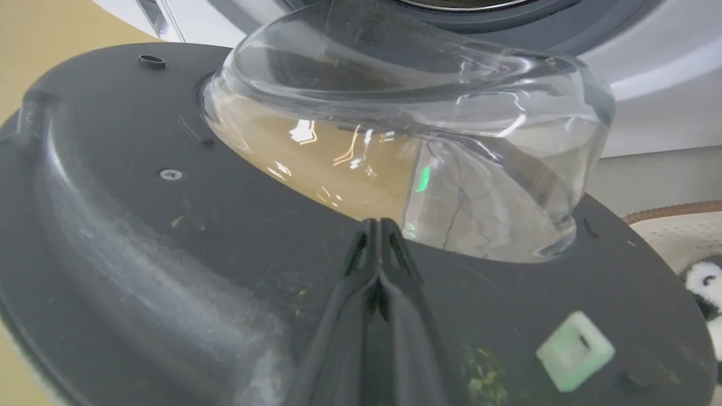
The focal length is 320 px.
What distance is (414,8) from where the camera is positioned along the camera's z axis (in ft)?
1.33

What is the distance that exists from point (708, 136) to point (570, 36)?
0.28m

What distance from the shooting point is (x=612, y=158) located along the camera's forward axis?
0.53 metres

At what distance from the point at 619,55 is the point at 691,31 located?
0.06m

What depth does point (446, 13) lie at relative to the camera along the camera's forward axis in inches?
15.49

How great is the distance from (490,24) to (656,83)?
18.4 centimetres

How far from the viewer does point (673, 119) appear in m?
0.36

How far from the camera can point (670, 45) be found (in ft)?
0.85

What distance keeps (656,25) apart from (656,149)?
0.29m

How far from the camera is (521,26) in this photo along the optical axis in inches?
13.15

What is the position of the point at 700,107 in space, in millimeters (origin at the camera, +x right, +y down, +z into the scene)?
(376, -106, 322)

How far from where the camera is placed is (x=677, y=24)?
0.794ft

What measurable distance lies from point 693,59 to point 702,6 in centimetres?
6.0

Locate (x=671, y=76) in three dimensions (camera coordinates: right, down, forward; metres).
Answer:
(0.302, -0.124, 0.287)

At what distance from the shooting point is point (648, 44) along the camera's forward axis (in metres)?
0.27

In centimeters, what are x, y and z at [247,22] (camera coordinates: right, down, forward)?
(-13.6, -21.7, 38.6)

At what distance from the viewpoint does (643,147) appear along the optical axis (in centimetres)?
45.4
